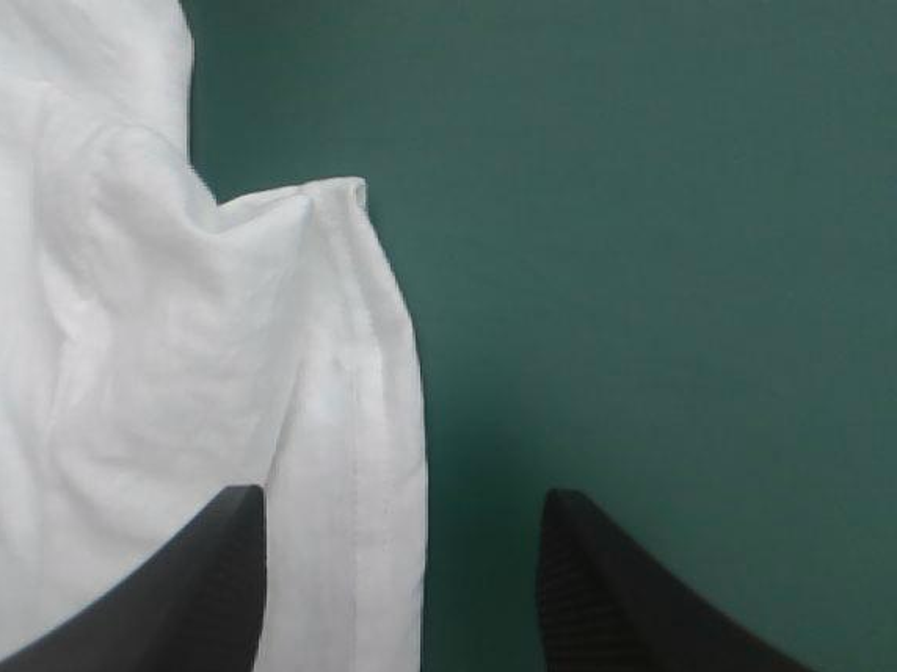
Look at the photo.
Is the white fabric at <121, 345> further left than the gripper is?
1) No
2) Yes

2

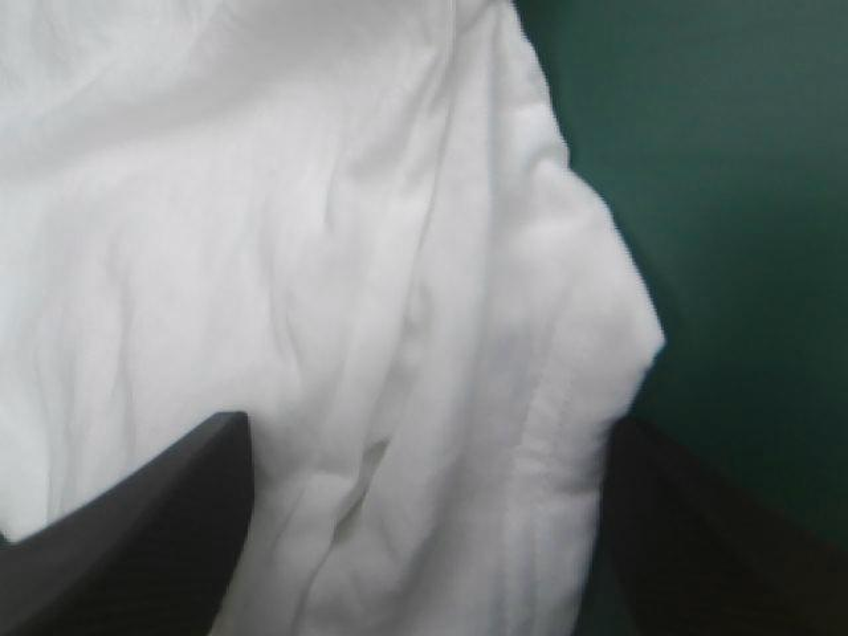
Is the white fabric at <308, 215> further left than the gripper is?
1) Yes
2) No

1

